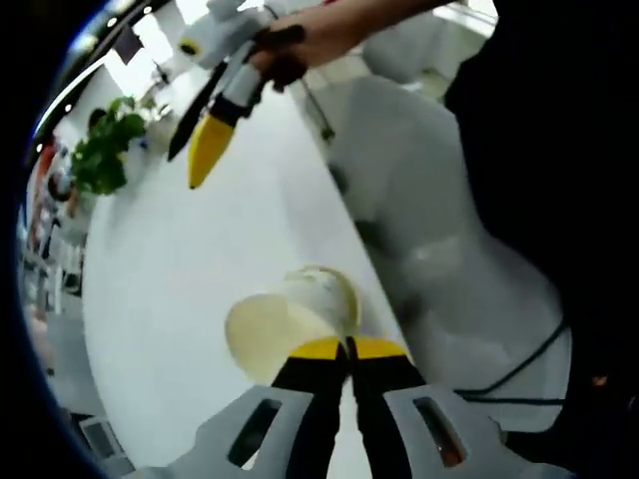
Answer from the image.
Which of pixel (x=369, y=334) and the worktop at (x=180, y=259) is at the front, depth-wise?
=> pixel (x=369, y=334)
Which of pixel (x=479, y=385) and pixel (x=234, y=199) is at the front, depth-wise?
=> pixel (x=479, y=385)
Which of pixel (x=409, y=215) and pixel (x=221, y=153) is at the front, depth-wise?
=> pixel (x=221, y=153)
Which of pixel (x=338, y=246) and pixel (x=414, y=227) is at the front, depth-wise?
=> pixel (x=414, y=227)
